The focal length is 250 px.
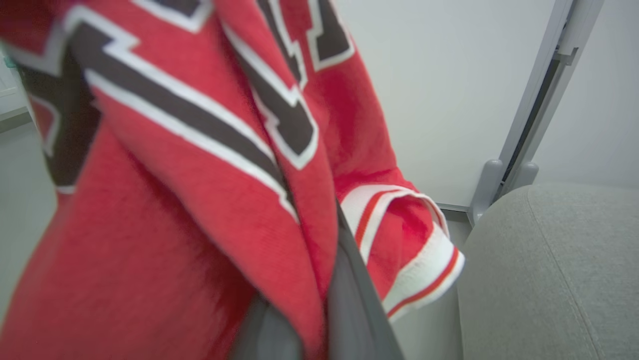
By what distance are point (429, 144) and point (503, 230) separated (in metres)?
0.328

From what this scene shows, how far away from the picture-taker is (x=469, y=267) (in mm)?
412

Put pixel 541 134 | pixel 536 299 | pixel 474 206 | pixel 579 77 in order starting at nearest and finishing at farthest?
1. pixel 536 299
2. pixel 579 77
3. pixel 541 134
4. pixel 474 206

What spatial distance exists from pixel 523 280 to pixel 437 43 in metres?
0.464

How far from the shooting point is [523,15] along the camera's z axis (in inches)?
17.03

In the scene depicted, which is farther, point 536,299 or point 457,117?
point 457,117

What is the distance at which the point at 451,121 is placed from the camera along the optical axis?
57.9 centimetres

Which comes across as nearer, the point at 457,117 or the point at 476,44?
the point at 476,44

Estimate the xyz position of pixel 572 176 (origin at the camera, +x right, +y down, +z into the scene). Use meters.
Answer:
(0.635, -0.004, 0.570)

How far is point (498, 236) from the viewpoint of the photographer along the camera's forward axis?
1.140ft

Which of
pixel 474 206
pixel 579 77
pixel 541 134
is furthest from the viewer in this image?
pixel 474 206

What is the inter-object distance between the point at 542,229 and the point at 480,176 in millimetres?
383

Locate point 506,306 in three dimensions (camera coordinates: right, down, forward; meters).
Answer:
(0.228, 0.153, 0.279)

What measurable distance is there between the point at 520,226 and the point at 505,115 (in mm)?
341

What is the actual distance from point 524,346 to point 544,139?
20.34 inches

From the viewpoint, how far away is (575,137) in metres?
0.519

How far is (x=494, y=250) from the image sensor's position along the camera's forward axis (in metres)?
0.344

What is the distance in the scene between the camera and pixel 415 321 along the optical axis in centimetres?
52.3

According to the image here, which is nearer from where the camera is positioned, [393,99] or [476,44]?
[476,44]

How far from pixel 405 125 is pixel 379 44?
0.663 feet

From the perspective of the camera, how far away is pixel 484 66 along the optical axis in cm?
49.8

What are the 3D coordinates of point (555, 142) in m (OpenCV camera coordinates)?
(0.556, -0.083, 0.539)

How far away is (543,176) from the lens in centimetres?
59.0
